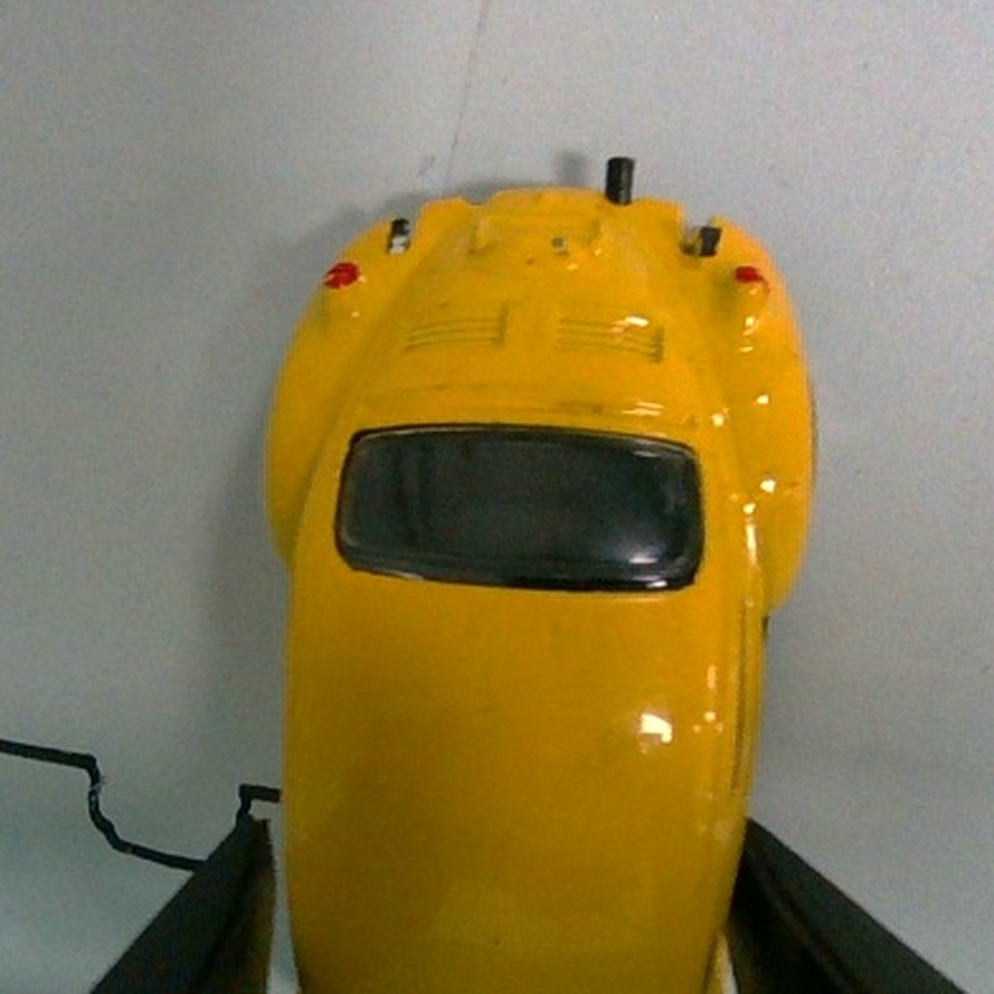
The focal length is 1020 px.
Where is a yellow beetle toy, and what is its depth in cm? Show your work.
Pixel: (528, 701)
Edge pixels: (286, 636), (760, 689)
Size in the image = √((760 - 286)² + (689 - 636)²) = 477 px
Actual size ≈ 3.7 cm
Depth = focal length · actual size / size in the image = 1020 · 3.7 / 477 = 7.9 cm
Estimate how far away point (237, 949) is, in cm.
7.8
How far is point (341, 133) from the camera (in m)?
0.10
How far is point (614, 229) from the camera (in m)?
0.08
